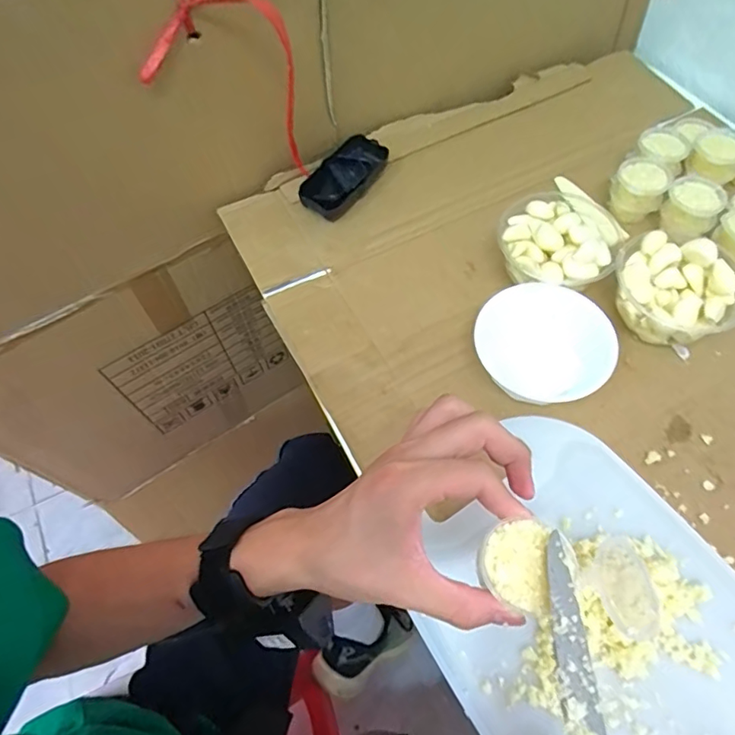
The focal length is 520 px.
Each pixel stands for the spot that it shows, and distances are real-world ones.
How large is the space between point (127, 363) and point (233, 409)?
12.06 inches

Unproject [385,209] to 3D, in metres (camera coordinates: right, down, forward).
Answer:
(0.019, -0.170, 0.565)

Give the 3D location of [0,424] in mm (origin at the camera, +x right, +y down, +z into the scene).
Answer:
(-425, 67, 612)

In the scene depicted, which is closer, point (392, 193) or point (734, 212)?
point (734, 212)

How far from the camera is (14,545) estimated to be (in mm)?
315

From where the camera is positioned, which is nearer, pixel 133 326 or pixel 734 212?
pixel 734 212

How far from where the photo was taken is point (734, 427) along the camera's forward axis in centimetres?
42.6

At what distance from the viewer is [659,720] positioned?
12.84 inches

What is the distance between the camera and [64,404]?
2.127 ft

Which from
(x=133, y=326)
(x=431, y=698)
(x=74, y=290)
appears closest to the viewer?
(x=74, y=290)

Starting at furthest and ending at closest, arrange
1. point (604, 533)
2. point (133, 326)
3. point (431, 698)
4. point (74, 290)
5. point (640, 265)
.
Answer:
point (431, 698) > point (133, 326) > point (74, 290) > point (640, 265) > point (604, 533)

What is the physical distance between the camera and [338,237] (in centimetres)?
54.8

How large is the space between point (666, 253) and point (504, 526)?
1.047 feet

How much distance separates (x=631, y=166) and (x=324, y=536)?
47.1 centimetres

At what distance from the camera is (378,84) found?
0.572 m

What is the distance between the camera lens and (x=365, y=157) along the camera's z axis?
577mm

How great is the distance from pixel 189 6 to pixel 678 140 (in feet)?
1.567

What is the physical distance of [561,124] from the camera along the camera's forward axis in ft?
2.051

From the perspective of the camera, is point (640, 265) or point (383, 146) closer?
point (640, 265)

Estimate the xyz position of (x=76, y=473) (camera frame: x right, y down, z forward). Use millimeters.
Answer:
(-416, 152, 753)

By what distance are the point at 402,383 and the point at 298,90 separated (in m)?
0.312

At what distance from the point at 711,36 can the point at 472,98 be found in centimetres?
27.8

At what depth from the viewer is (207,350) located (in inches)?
29.21
